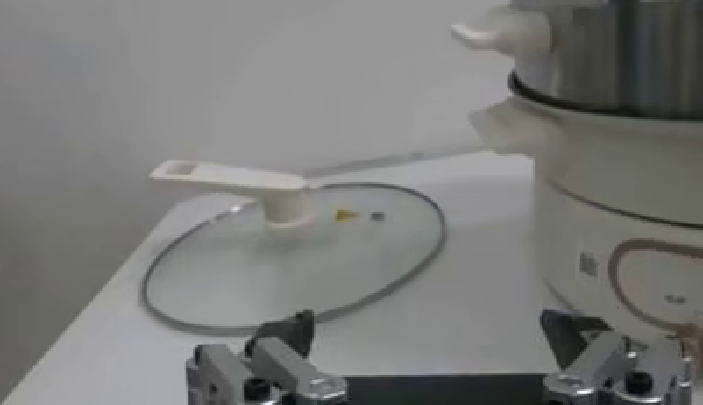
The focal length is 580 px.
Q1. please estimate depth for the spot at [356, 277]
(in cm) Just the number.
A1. 48.5

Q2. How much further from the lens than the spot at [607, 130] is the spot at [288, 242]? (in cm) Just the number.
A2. 27.6

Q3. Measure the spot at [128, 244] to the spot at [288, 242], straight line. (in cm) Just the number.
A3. 36.7

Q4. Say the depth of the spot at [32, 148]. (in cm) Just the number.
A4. 79.2

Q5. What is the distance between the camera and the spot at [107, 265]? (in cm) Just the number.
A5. 85.3

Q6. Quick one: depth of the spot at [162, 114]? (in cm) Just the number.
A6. 76.1

